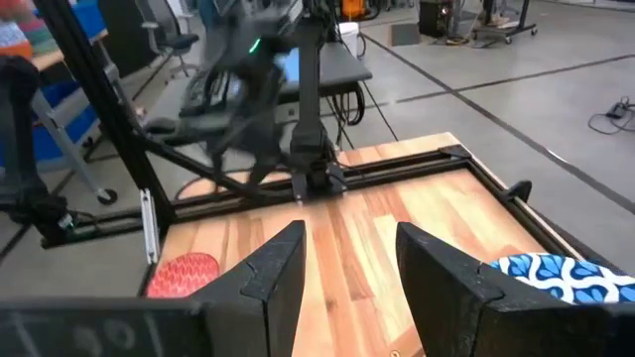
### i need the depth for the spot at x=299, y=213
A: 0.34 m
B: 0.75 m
B

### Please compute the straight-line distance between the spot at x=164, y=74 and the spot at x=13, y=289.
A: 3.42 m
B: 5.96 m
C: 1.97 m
A

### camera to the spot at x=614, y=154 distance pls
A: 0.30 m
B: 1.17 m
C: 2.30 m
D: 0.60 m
C

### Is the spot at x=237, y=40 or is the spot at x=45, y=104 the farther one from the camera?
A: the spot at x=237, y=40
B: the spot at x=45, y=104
B

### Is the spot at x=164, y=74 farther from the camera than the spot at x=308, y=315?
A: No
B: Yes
B

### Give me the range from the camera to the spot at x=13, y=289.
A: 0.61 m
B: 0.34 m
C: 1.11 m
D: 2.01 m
D

